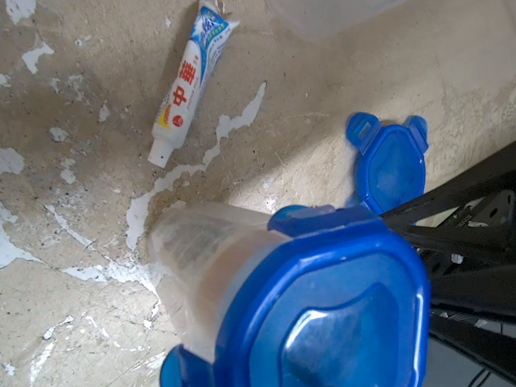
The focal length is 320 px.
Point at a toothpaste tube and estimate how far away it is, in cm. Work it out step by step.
Pixel: (211, 30)
Edges: (160, 167), (218, 14)
Size in the image = √((218 - 160)² + (167 - 14)²) = 164 px
True size ≈ 9.2 cm
Distance from the camera = focal length × true size / size in the image = 320 × 9.2 / 164 = 18.0 cm
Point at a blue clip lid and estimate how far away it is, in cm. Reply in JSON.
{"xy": [327, 316], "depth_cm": 9.3}
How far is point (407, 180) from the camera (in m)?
0.305
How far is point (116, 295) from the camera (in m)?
0.207
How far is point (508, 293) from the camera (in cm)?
10.7
